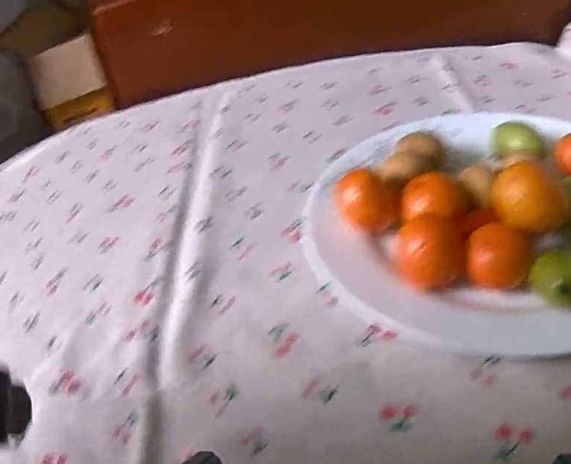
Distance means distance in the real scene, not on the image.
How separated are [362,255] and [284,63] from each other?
282 millimetres

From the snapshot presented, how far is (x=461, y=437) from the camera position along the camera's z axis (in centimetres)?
18.1

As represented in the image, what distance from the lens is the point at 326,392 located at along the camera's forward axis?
0.21 m

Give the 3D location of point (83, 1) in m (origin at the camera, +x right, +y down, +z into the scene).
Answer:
(-0.191, -0.216, 0.453)

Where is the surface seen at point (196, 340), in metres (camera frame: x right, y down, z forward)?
(-0.043, 0.050, 0.255)

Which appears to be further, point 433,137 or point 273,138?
point 273,138

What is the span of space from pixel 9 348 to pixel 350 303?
199 mm

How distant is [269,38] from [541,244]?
0.32 metres

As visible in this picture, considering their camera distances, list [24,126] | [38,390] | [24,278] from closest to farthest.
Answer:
1. [38,390]
2. [24,278]
3. [24,126]

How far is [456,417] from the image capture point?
189 mm

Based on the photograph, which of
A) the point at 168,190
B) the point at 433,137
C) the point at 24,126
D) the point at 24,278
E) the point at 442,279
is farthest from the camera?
the point at 24,126

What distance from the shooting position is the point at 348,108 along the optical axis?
0.41m

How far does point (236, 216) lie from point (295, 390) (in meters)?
0.14

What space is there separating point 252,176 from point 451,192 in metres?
0.15

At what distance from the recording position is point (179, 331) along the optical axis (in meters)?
0.26

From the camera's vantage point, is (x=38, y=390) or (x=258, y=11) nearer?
(x=38, y=390)

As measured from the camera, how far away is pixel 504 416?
0.599ft

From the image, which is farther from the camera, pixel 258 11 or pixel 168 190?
pixel 258 11

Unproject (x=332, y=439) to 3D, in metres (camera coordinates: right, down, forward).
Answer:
(0.016, 0.077, 0.194)

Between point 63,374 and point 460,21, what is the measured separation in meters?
0.42

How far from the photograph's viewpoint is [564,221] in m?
0.23

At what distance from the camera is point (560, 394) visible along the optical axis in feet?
0.60

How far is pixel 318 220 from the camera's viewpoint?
0.922 ft
